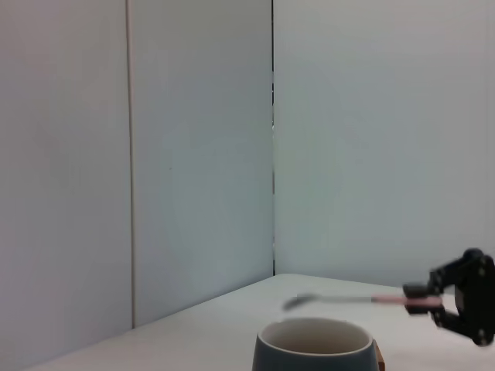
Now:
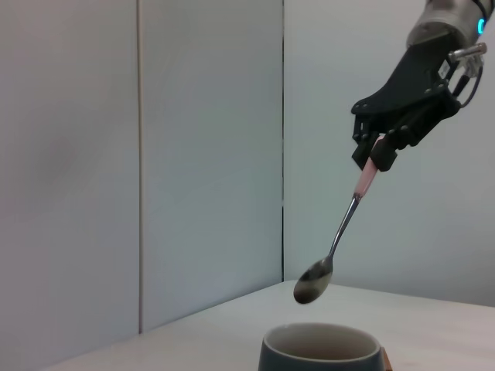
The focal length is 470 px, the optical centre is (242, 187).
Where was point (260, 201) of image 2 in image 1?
[252, 195]
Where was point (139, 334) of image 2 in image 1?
[133, 329]
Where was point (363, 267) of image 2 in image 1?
[355, 260]
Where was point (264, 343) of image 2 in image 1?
[258, 338]
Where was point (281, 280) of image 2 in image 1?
[273, 274]
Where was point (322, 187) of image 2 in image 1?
[314, 181]
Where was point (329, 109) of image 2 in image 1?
[320, 104]
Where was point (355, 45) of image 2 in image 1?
[346, 40]
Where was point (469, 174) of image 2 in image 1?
[458, 168]
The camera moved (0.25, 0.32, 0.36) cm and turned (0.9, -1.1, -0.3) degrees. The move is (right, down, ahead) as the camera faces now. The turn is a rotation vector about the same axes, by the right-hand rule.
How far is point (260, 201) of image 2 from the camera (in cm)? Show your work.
In image 1: (252, 195)
Lens distortion: small
With the camera's turn undone = (252, 195) rotated by (-0.9, 1.1, 0.3) degrees = (261, 202)
Parallax in x = 261 − 260 = 1 px, too small to triangulate
Estimated depth ≈ 85.5 cm
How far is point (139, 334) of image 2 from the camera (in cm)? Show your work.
In image 1: (133, 329)
Lens distortion: small
With the camera's turn undone = (133, 329) rotated by (-0.9, 1.1, 0.3) degrees = (141, 336)
Parallax in x = 141 − 139 = 2 px, too small to triangulate
Estimated depth ≈ 60.7 cm
